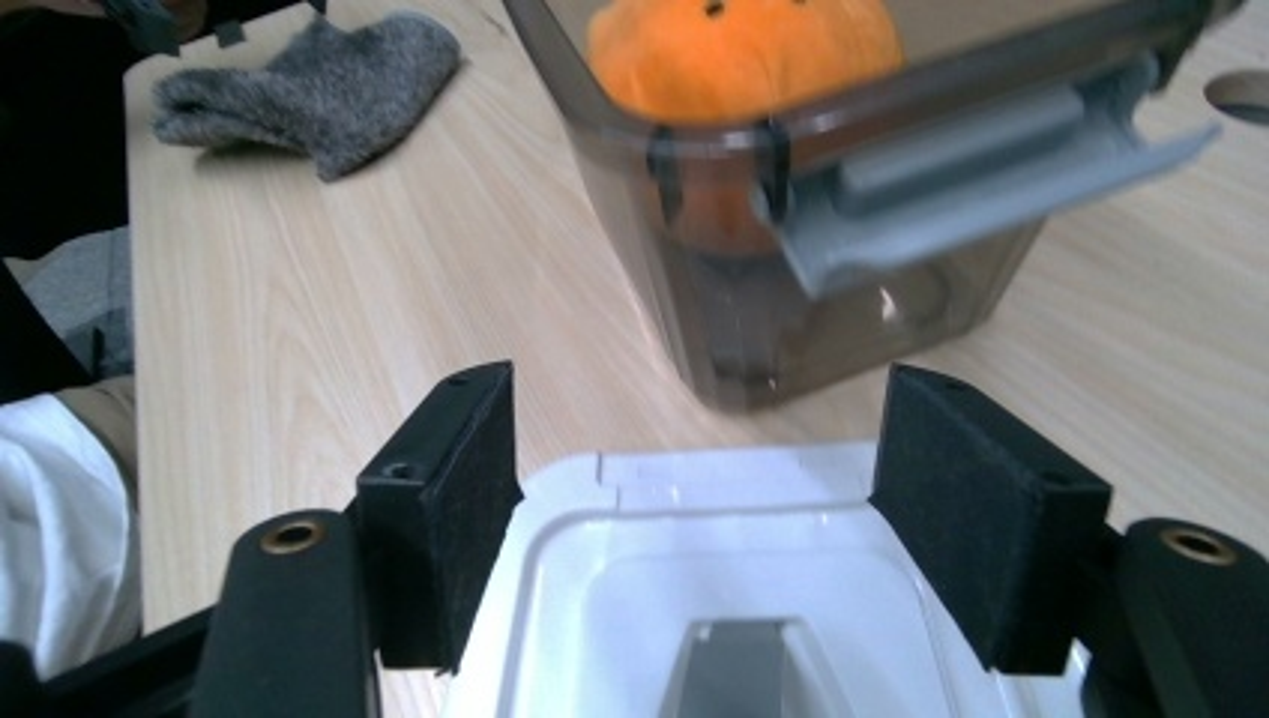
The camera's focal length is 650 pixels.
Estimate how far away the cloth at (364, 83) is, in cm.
39.9
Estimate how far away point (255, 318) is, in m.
0.31
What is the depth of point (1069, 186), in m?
0.13
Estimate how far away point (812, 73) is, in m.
0.20
